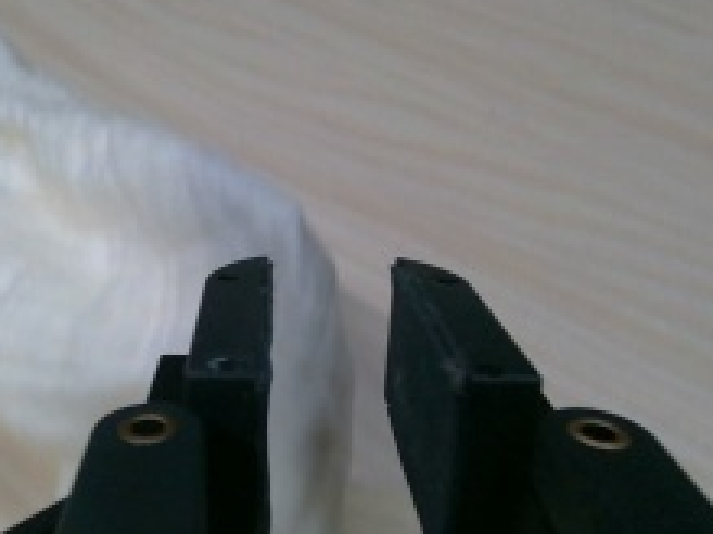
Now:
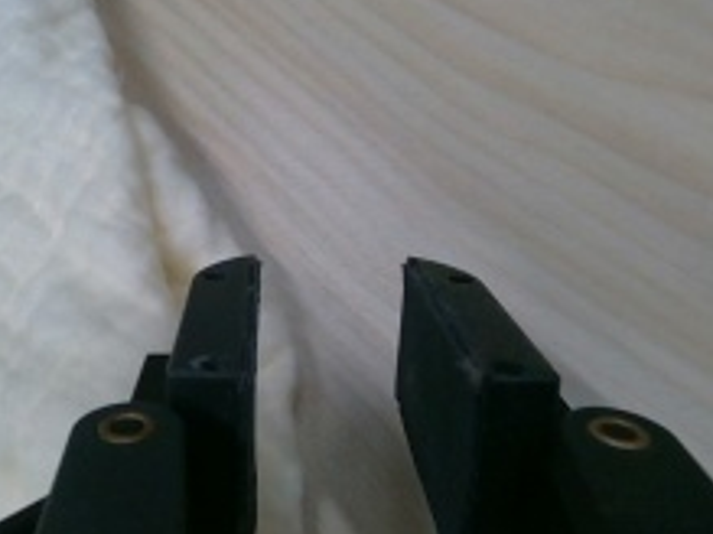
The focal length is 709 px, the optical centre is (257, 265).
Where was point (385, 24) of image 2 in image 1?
[186, 72]
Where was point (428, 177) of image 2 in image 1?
[212, 143]
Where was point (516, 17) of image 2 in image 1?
[259, 64]
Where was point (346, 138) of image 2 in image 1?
[165, 129]
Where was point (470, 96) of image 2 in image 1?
[235, 103]
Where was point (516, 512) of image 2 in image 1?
on the gripper
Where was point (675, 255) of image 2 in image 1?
[344, 167]
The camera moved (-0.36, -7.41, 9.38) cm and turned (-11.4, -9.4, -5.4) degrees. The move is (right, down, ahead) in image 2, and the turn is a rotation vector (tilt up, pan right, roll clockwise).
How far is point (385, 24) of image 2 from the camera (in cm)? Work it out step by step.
In image 1: (186, 72)
Lens distortion: small
Corrected for the turn = (186, 72) rotated by (11.4, 9.4, 5.4) degrees = (329, -91)
Shift in y = -91 - 24 = -115 px
Pixels from centre = -91 - 265 = -356 px
Depth = (focal length * move down - pixels from centre * move ahead) / shift = (709 * (-7.41) - (-356) * 9.38) / (-115) = (-5253.69 - (-3339.28)) / (-115) = -1914.41 / (-115) = 16.6 cm
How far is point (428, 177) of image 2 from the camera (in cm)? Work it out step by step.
In image 1: (212, 143)
Lens distortion: small
Corrected for the turn = (212, 143) rotated by (11.4, 9.4, 5.4) degrees = (349, -9)
Shift in y = -9 - 177 = -186 px
Pixels from centre = -9 - 265 = -274 px
Depth = (focal length * move down - pixels from centre * move ahead) / shift = (709 * (-7.41) - (-274) * 9.38) / (-186) = (-5253.69 - (-2570.12)) / (-186) = -2683.57 / (-186) = 14.4 cm
